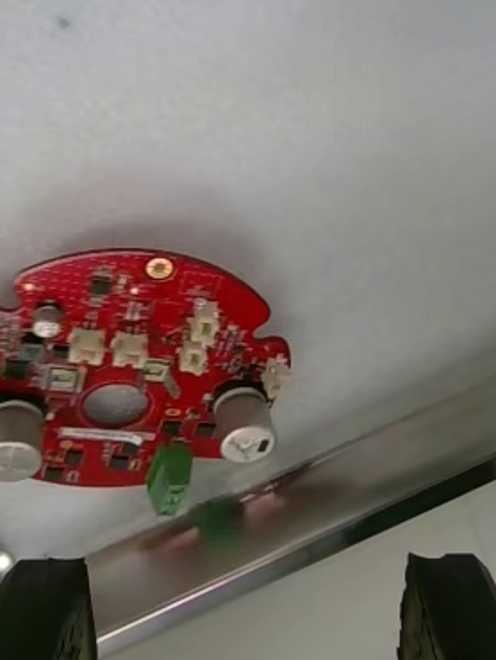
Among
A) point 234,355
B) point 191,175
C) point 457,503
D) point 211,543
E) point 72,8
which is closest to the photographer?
point 72,8

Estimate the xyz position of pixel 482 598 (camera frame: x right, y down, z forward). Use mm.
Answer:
(32, 36, 100)

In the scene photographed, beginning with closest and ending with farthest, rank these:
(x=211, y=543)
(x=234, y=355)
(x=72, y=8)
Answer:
(x=72, y=8) < (x=234, y=355) < (x=211, y=543)

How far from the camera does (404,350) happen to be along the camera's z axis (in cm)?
21.9

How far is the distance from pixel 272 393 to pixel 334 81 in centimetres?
8.7

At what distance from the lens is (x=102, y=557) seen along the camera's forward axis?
9.32 inches

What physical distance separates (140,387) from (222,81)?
0.086m

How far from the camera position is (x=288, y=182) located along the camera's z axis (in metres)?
0.182

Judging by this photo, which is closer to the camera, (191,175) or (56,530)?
(191,175)

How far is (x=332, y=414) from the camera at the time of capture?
0.227 meters

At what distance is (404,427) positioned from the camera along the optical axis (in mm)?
229

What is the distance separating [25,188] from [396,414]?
0.442 feet

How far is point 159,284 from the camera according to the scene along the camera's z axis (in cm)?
17.4

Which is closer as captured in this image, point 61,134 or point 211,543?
point 61,134

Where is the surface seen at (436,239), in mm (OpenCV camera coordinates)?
(54, -26, 200)

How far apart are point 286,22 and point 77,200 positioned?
0.068m

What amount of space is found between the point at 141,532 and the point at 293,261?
10.6cm

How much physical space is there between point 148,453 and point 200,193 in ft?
0.273

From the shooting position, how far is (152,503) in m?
0.217

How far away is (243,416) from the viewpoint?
0.640 feet

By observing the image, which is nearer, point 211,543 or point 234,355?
point 234,355

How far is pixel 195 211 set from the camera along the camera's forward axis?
0.182 m

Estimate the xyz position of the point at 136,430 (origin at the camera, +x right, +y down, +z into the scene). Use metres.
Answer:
(-0.032, 0.029, 0.209)
